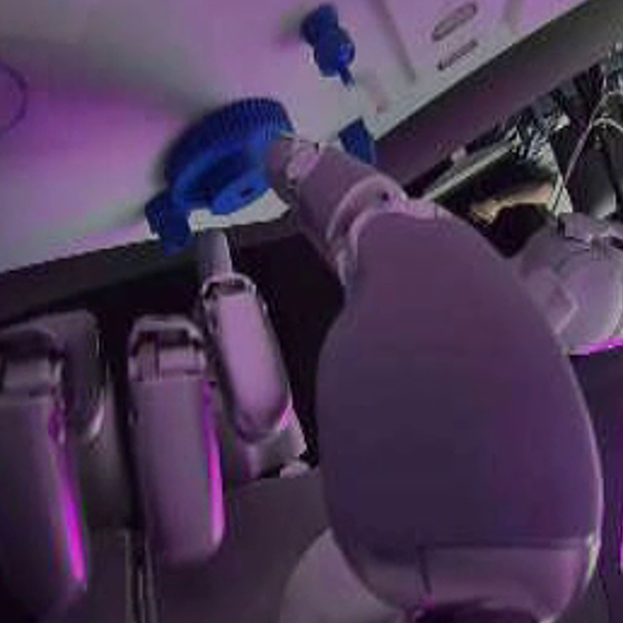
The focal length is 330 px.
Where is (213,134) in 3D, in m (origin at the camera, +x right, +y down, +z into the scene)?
(-0.039, -0.056, 0.118)

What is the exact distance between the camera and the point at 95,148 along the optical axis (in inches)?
3.68

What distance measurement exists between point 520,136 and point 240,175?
5.072 feet

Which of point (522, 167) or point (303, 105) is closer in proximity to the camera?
point (303, 105)

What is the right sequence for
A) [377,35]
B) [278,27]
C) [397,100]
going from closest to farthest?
[278,27] → [377,35] → [397,100]

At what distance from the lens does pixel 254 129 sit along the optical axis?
0.400 feet

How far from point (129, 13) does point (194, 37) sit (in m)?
0.023

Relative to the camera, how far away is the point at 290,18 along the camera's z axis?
9.1cm

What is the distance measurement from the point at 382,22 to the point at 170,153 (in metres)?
0.099

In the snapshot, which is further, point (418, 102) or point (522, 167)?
point (522, 167)

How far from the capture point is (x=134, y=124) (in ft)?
0.314

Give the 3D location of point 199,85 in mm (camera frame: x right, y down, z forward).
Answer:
(-39, -62, 99)

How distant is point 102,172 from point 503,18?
8.27 inches

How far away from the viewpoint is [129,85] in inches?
3.14

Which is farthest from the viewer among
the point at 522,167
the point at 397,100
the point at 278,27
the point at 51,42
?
the point at 522,167

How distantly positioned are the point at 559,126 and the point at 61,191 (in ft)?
4.814

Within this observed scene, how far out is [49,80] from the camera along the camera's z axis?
0.060 m

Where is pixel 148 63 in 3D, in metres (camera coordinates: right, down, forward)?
(-0.048, -0.057, 0.077)

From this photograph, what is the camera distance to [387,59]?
0.463ft

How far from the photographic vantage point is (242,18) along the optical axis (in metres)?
0.081

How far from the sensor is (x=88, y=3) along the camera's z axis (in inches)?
1.95

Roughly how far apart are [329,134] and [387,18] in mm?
93

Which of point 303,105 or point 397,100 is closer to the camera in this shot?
point 303,105
